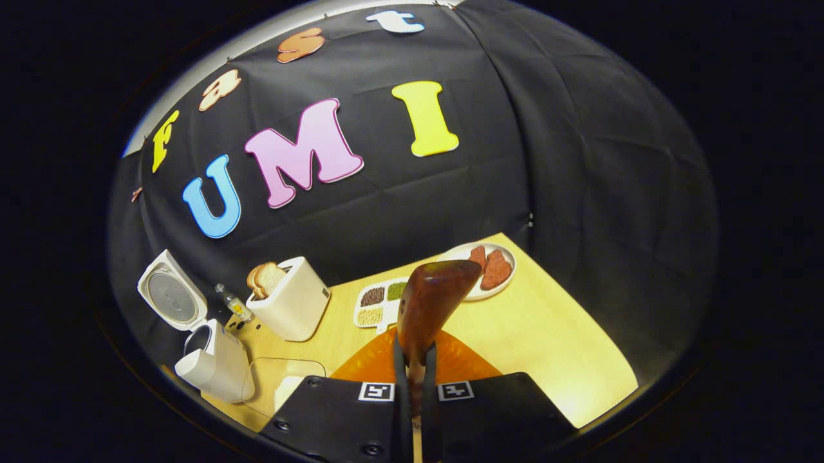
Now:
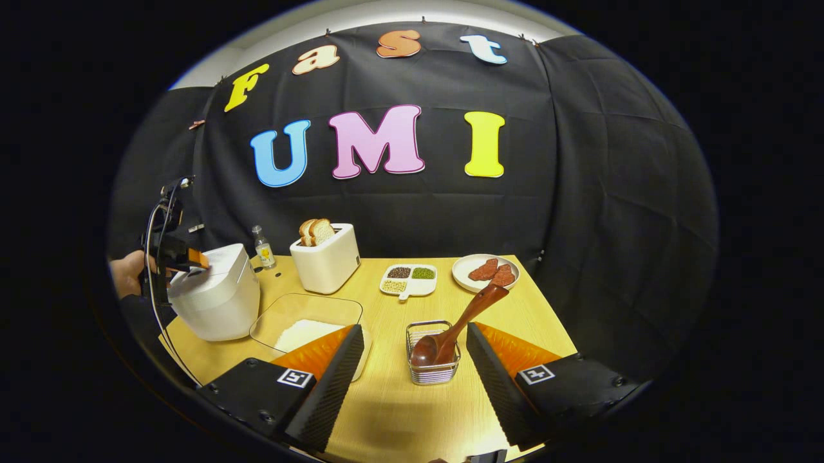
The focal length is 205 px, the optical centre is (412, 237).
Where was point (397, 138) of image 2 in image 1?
[321, 141]
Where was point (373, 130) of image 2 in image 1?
[293, 141]
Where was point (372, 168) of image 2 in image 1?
[306, 184]
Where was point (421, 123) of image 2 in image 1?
[343, 116]
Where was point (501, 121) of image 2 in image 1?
[437, 87]
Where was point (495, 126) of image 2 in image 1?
[432, 94]
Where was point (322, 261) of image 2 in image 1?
[281, 311]
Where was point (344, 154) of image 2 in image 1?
[272, 179]
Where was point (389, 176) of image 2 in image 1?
[328, 187]
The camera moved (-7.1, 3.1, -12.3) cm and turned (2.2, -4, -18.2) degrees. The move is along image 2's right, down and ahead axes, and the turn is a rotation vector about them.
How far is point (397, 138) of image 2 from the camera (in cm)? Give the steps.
Match in image 1: (321, 141)
Lens distortion: too large to triangulate
Estimated depth ≈ 64.3 cm
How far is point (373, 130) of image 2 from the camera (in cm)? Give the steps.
Match in image 1: (293, 141)
Lens distortion: too large to triangulate
Estimated depth ≈ 62.8 cm
